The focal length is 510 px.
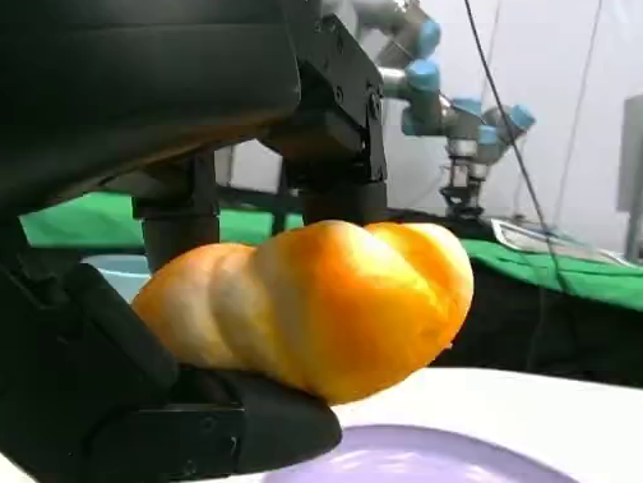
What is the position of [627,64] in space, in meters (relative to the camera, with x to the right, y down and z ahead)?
(1.162, -0.675, 1.933)

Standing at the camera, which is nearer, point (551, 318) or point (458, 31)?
point (551, 318)

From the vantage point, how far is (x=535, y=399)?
1.612 ft

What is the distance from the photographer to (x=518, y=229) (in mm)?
1183

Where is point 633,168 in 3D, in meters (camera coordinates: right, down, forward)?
(0.881, -0.208, 1.433)

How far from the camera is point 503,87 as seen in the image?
1.969 meters

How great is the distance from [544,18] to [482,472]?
6.738ft

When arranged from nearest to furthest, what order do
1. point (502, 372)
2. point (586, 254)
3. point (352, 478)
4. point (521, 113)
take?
1. point (352, 478)
2. point (502, 372)
3. point (586, 254)
4. point (521, 113)

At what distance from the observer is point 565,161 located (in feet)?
6.439

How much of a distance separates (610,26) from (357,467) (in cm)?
217.3

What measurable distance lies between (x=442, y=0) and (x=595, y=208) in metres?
0.988

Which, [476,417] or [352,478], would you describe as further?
[476,417]

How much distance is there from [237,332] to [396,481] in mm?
242

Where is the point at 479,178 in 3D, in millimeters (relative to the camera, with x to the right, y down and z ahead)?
(412, -166, 1331)

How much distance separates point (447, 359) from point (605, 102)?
1616mm

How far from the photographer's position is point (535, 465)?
1.015 feet

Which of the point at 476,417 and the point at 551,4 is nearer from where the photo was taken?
the point at 476,417

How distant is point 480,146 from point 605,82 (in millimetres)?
982

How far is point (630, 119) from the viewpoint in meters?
1.460

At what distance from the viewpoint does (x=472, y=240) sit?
3.583ft

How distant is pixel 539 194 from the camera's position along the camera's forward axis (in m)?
1.972

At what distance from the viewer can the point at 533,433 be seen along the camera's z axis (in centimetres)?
41.2

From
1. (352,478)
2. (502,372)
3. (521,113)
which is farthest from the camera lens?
(521,113)
